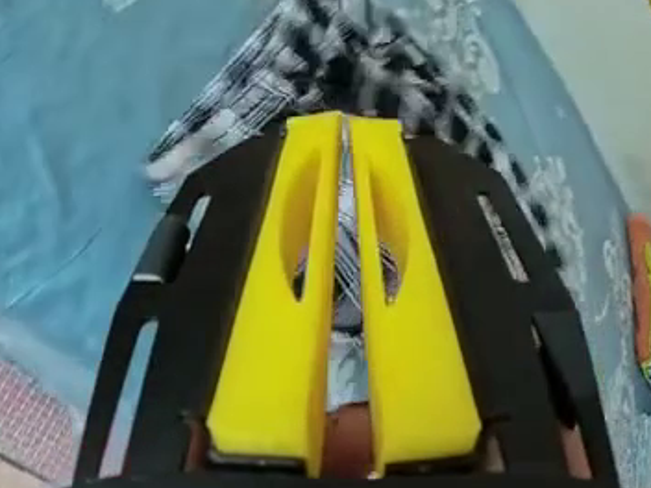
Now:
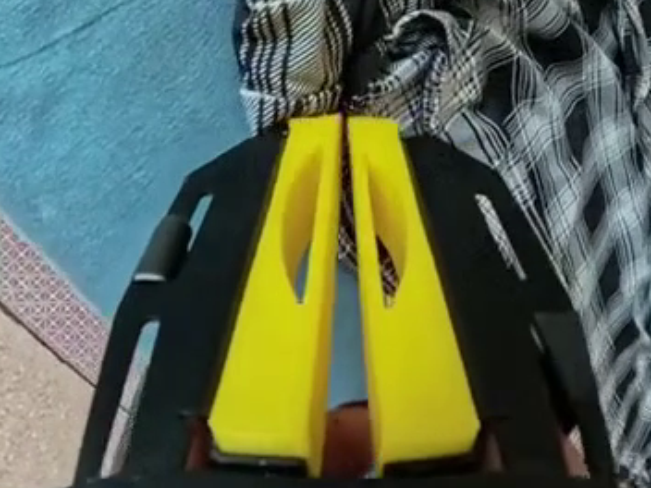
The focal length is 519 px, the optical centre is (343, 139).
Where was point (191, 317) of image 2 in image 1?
on the gripper
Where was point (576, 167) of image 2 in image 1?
hidden
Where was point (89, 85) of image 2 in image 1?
[95, 273]
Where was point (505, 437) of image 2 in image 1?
on the gripper
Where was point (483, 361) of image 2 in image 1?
on the gripper
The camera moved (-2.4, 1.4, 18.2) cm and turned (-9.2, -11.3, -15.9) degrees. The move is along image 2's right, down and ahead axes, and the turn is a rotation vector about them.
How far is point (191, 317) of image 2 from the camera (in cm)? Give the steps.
Match in image 1: it moves with the camera, so can't triangulate
Depth by eye: about 7.6 cm
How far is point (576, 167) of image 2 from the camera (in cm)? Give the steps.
Match in image 1: hidden, so can't triangulate
Depth by eye: about 37.3 cm
